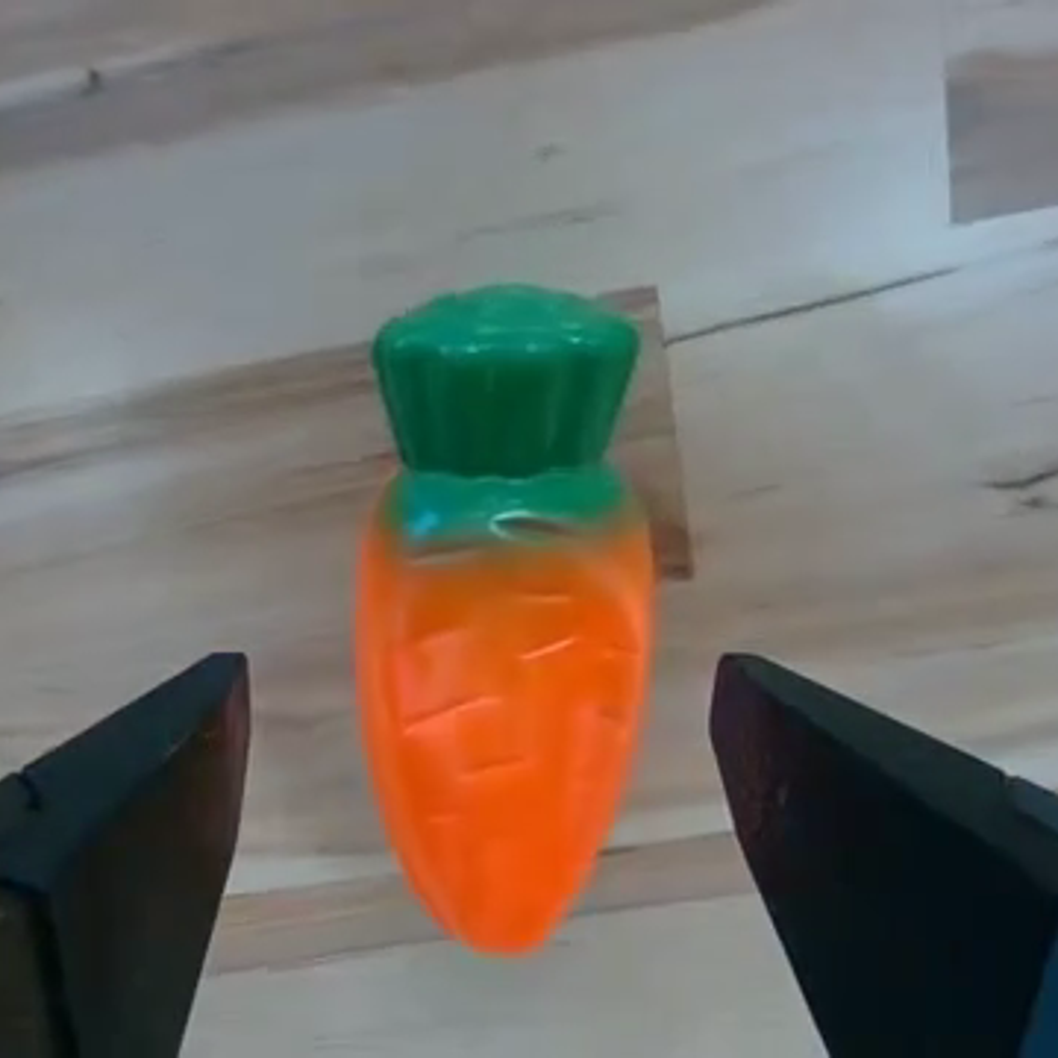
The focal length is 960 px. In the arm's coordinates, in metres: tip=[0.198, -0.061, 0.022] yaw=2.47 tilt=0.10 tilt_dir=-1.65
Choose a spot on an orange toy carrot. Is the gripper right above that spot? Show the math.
Orange toy carrot: pixel (509, 577)
Where the gripper would land: (500, 652)
Offset right in the image ~ 0.001 m
Offset up in the image ~ 0.010 m
Image right, in the arm's axes = (cos(yaw), sin(yaw)) = (cos(2.47), sin(2.47)) = (-0.783, 0.622)
Image up, in the arm's axes = (-sin(yaw), cos(yaw)) = (-0.622, -0.783)
Move = offset right * image right + offset up * image up = 0.001 * (-0.783, 0.622) + 0.010 * (-0.622, -0.783) = (-0.007, -0.007) m
Goal = tip + move = (0.198, -0.061) + (-0.007, -0.007) = (0.191, -0.068) m
Length of the move = sqrt((-0.007)**2 + (-0.007)**2) = 0.010 m
Lined up (within 0.02 m)? 0.010 < 0.02, so yes
